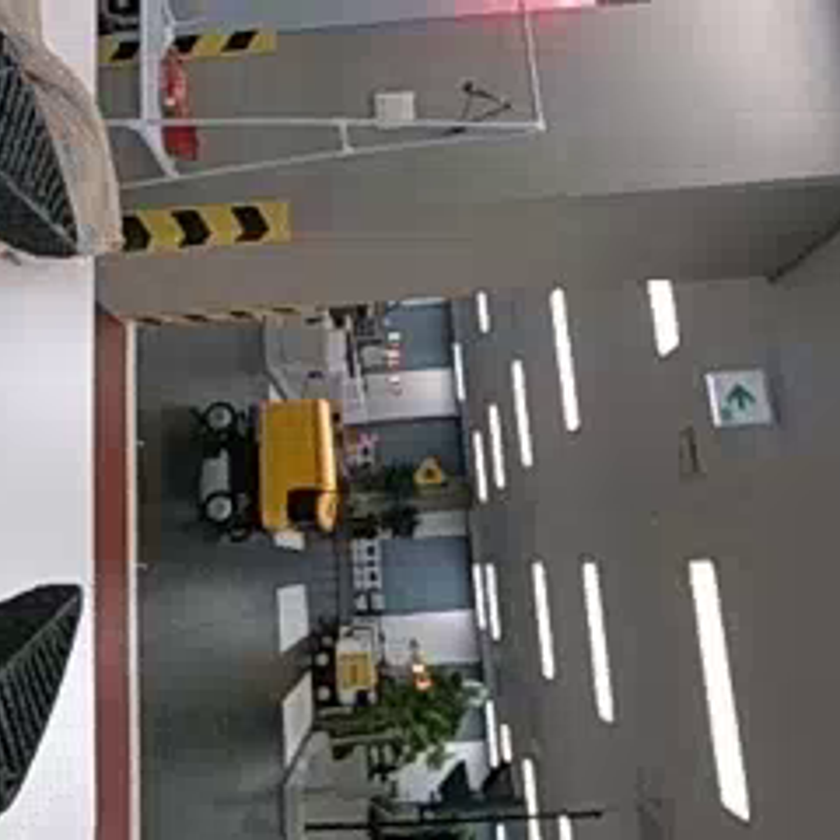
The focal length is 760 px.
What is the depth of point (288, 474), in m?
4.244
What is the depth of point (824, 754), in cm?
297.9
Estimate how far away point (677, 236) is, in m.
2.635
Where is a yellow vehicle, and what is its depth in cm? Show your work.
Location: (299, 439)
Edges: (299, 400), (299, 526)
Size in pixels = 526 - 400 = 126 px
Physical size ≈ 71.8 cm
Depth = focal length · physical size / size in pixels = 760 · 71.8 / 126 = 433.1 cm
